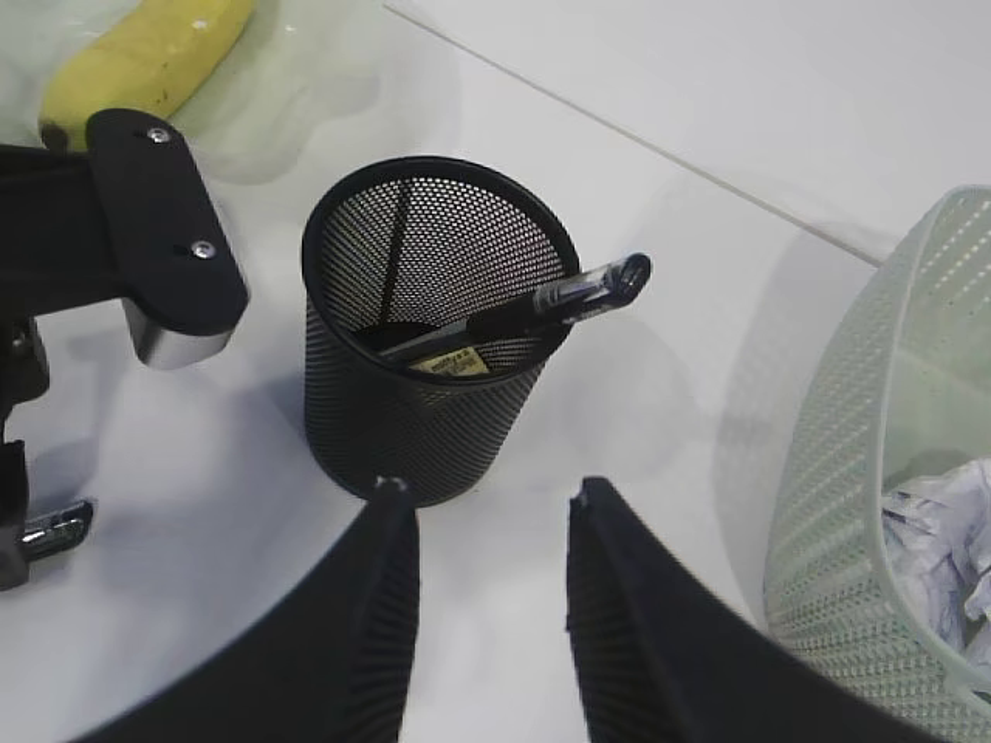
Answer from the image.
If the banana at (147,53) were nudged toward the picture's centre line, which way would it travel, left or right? right
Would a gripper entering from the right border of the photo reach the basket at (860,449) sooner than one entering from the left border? yes
